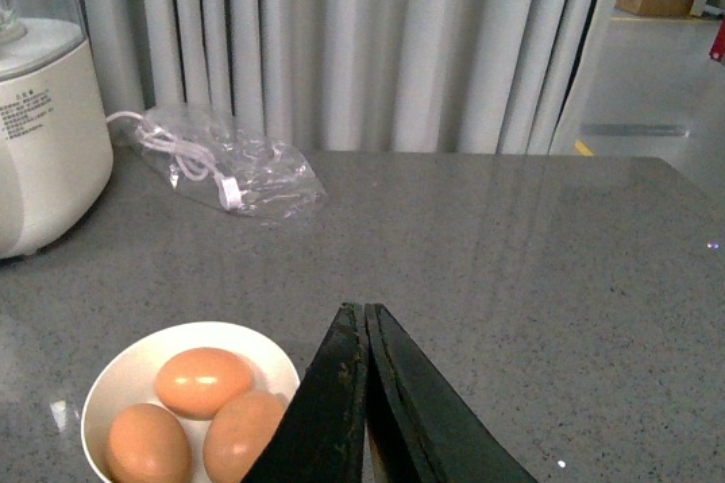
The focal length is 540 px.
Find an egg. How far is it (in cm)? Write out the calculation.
Location: (147, 453)
Endpoints: (105, 451), (189, 451)
Size in pixels = 189 − 105 = 84 px
Real size ≈ 4.3 cm
Distance = focal length × real size / size in pixels = 540 × 4.3 / 84 = 27.6 cm
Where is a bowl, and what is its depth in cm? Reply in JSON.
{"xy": [126, 381], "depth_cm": 32.1}
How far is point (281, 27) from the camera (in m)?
0.599
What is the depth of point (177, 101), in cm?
64.9
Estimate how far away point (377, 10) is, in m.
0.618
